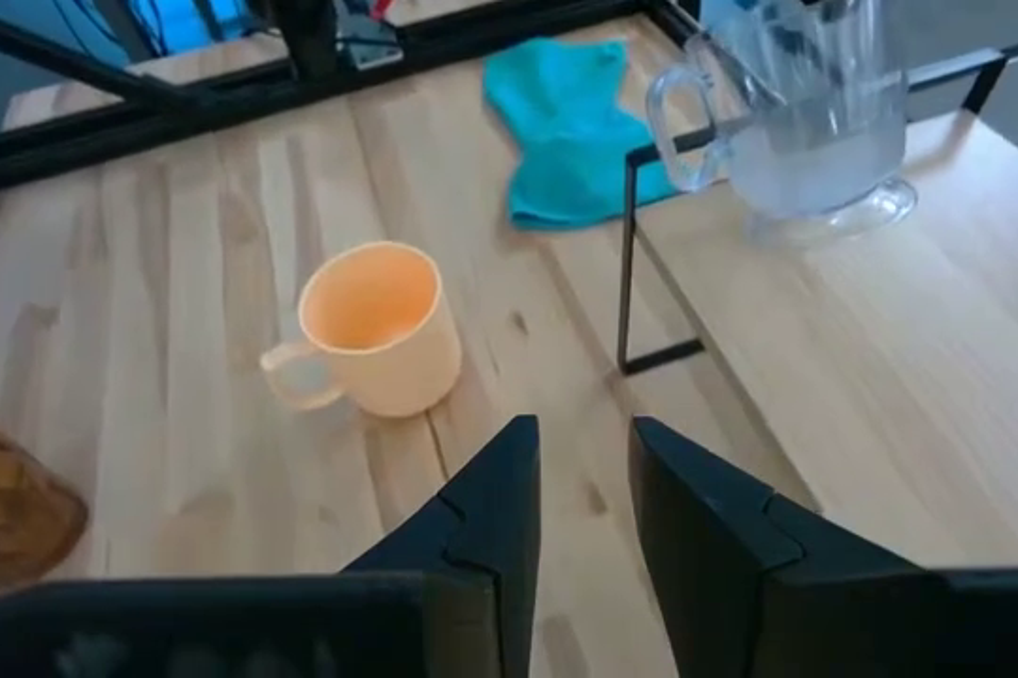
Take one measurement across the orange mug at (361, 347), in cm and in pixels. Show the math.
Actual span ~ 10.2 cm
Endpoints: (361, 245), (361, 407)
Apparent span = 407 - 245 = 162 px
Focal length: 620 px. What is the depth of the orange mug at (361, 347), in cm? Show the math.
Distance = focal length * actual span / apparent span = 620 * 10.2 / 162 = 39.0 cm
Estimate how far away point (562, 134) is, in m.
0.529
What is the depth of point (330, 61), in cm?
63.7
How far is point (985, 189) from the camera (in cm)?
29.2
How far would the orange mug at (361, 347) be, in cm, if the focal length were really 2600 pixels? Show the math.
Distance = focal length * actual span / apparent span = 2600 * 10.2 / 162 = 163.7 cm
